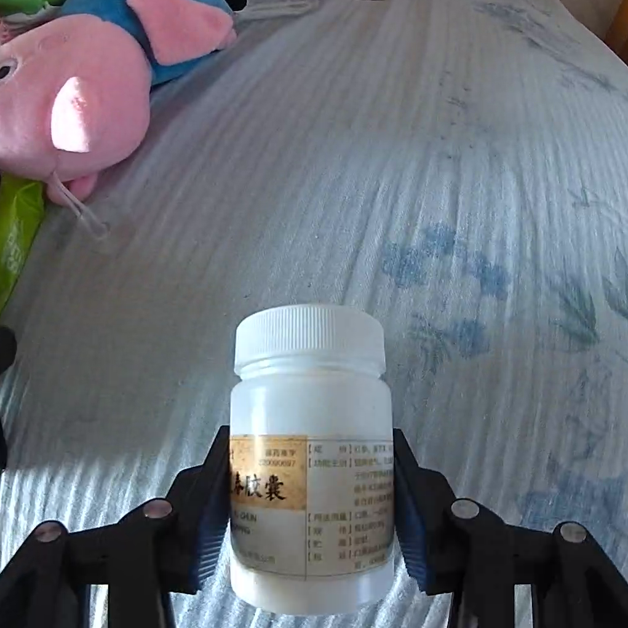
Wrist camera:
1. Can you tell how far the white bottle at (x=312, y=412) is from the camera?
That's 8.3 cm.
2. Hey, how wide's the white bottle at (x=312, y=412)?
It measures about 3.9 cm.
